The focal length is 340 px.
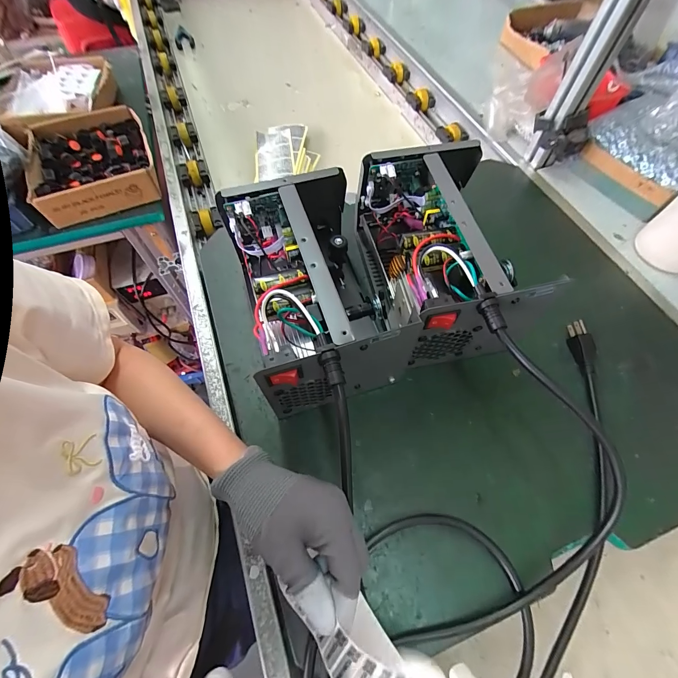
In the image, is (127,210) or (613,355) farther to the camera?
(127,210)

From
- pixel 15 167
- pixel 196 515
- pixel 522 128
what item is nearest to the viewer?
pixel 196 515

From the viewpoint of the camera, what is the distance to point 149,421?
309 millimetres

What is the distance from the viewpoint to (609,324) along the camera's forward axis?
1.511ft

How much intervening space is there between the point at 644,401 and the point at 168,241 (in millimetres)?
832

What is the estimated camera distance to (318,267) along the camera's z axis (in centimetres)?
31.9

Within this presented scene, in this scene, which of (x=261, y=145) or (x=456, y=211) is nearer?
(x=456, y=211)

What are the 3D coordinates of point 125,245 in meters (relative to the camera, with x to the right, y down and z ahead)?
(-0.470, -0.205, 0.738)

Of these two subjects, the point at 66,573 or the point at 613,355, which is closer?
the point at 66,573

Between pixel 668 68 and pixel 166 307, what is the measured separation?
3.669 feet

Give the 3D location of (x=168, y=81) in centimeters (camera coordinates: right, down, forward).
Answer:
(-44.8, -67.6, 88.2)

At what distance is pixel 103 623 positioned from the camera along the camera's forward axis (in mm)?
207

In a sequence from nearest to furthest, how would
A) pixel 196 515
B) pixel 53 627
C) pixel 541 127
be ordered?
pixel 53 627 → pixel 196 515 → pixel 541 127

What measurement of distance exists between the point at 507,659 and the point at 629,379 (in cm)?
35.3

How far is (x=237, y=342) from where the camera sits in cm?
44.8

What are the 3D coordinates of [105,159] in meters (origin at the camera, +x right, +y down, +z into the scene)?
(-0.425, -0.328, 0.612)

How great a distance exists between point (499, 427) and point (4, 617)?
430 mm

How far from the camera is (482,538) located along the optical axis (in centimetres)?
33.2

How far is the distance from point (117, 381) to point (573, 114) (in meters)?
0.764

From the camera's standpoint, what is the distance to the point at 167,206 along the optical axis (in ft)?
1.942

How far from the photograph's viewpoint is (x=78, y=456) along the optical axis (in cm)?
22.0

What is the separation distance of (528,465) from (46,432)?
0.438 metres

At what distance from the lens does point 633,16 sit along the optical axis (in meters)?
0.444
